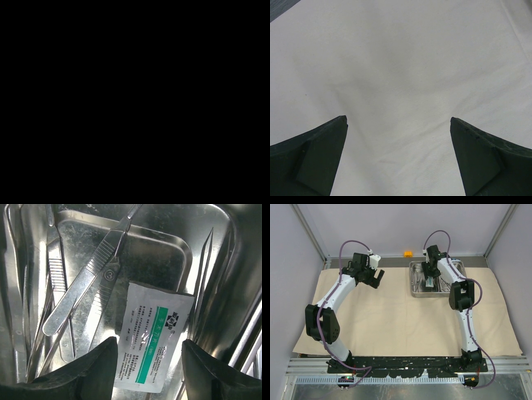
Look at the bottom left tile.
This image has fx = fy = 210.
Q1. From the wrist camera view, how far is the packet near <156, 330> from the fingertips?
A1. 15 millimeters.

